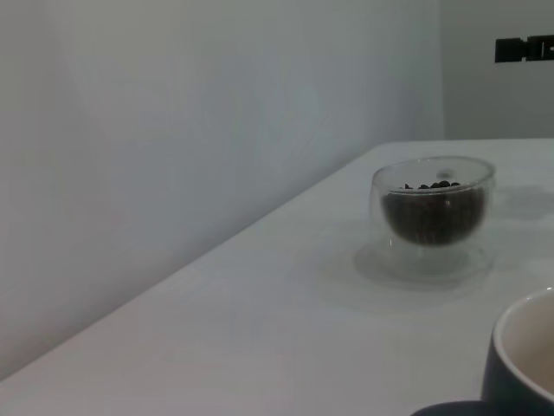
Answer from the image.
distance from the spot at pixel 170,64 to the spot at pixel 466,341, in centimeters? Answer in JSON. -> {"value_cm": 32.1}
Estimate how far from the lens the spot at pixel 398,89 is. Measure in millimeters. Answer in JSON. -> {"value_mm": 821}
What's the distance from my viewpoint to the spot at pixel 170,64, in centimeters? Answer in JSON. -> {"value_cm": 45.9}
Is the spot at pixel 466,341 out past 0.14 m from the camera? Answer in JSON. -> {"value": true}
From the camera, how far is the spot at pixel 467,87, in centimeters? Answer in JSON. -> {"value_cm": 88.3}
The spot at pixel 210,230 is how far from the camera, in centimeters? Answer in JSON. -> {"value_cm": 52.9}
